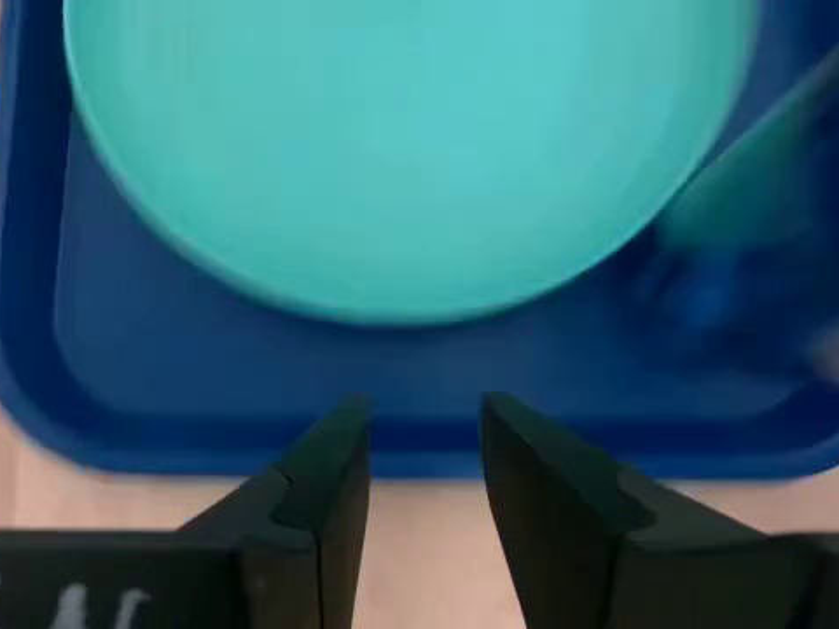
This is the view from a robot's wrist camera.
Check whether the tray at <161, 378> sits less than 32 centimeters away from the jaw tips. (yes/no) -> Yes
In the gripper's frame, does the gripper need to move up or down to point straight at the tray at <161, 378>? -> Down
